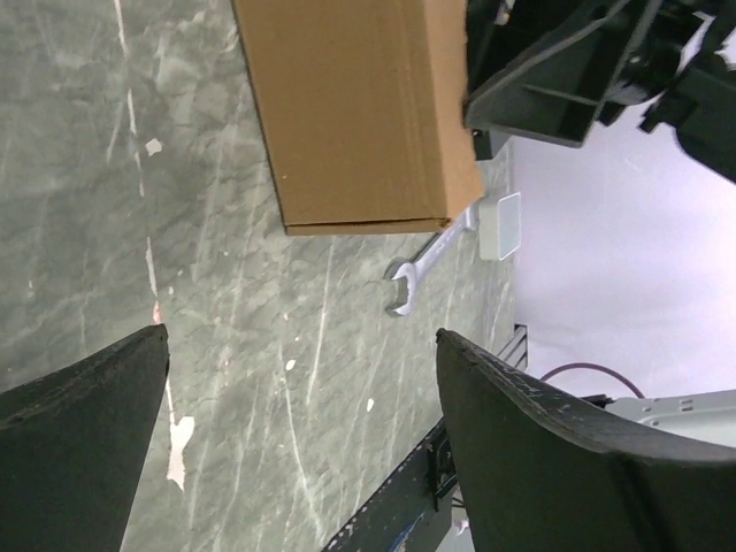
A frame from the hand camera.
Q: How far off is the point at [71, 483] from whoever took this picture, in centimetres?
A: ~8.6 centimetres.
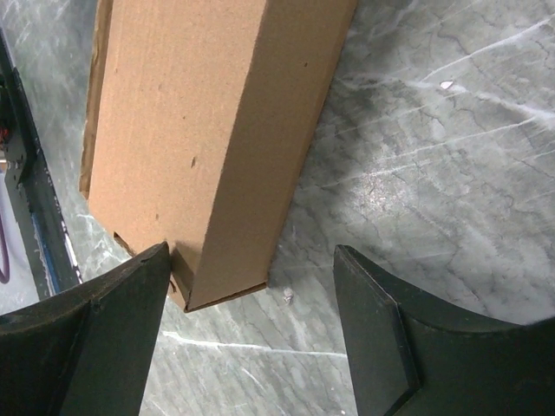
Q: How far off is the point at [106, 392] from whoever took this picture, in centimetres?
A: ~8.9 centimetres.
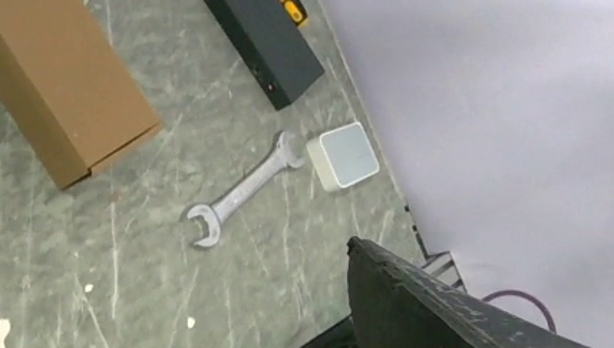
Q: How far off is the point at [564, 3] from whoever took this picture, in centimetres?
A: ~79.0 centimetres.
